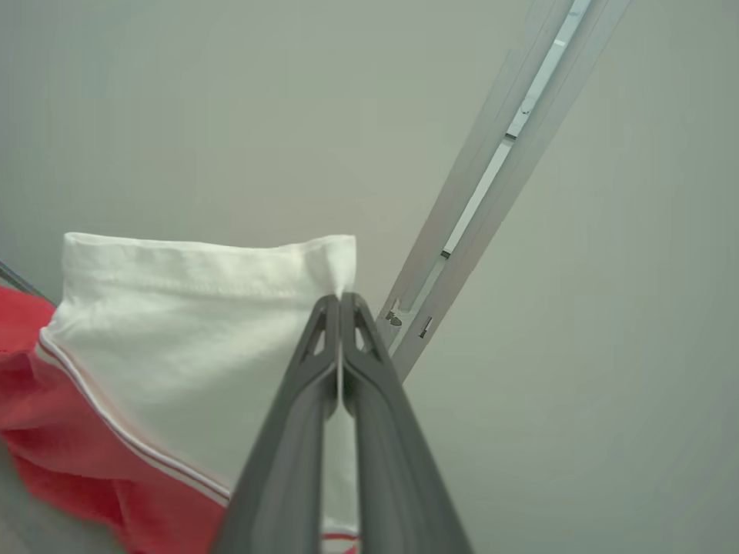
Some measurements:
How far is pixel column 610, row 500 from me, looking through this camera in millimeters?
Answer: ~500 mm
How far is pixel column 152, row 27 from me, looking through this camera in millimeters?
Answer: ~480 mm
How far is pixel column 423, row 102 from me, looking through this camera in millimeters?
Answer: ~426 mm
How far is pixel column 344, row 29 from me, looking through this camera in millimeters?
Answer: ~424 mm
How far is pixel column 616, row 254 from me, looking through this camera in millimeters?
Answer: ~423 mm
